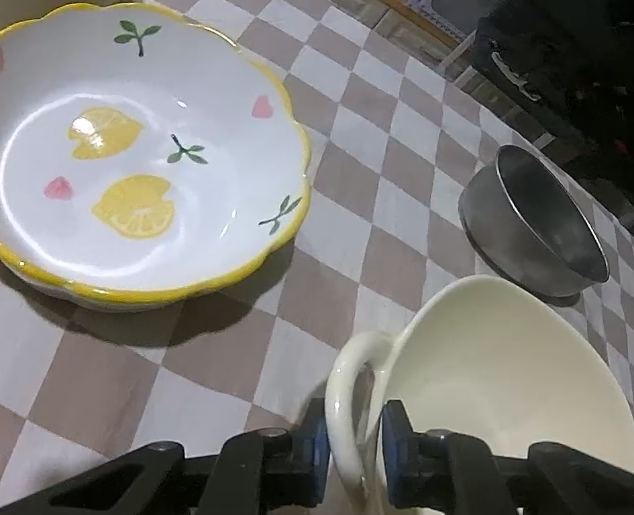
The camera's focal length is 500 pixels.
(1) depth check: the surface at (75, 35) vs the surface at (131, 424), which is farther
Format: JSON
Solution: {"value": "surface at (75, 35)"}
(2) how far apart the cream two-handled bowl at (501, 381) and the surface at (92, 144)
In centimetres, please. Format: JSON
Solution: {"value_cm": 20.6}
(3) Looking at this photo, is the surface at (462, 323) farther from the camera than the surface at (146, 291)? Format: JSON
Solution: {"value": true}
(4) Please tell me the depth of the cream two-handled bowl at (501, 381) as seen from the camera. In centimetres, please. Format: JSON
Solution: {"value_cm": 20.4}
(5) distance from the surface at (289, 208) to the surface at (462, 323) in centimetres? Format: JSON
Solution: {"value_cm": 8.2}
(6) What depth would a depth sensor at the camera report for the surface at (289, 208) in centimetres? Format: JSON
Solution: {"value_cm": 19.5}
